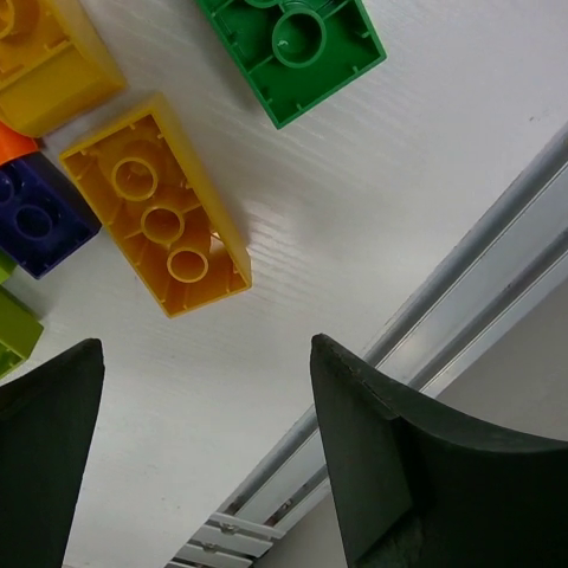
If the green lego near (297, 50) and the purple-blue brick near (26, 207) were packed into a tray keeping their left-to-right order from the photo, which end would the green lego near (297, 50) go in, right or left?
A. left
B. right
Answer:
B. right
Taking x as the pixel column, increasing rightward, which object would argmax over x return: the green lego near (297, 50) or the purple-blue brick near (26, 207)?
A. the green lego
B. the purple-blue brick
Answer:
A. the green lego
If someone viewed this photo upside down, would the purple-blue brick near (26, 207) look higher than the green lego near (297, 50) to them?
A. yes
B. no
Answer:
A. yes
